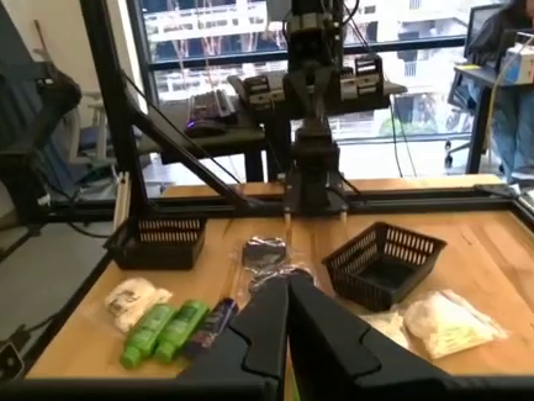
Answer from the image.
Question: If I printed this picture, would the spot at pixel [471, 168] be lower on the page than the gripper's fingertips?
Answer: No.

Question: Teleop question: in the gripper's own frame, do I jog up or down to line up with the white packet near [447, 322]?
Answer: In the gripper frame, pointing straight at the white packet near [447, 322] requires the gripper to move down.

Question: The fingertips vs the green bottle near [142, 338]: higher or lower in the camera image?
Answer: In the camera image, the fingertips appear higher than the green bottle near [142, 338].

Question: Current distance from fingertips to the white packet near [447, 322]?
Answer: I'd put it at 43.4 centimeters.

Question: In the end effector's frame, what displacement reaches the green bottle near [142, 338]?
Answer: It's 14.7 centimeters left, 24.9 centimeters down and 31.1 centimeters forward.

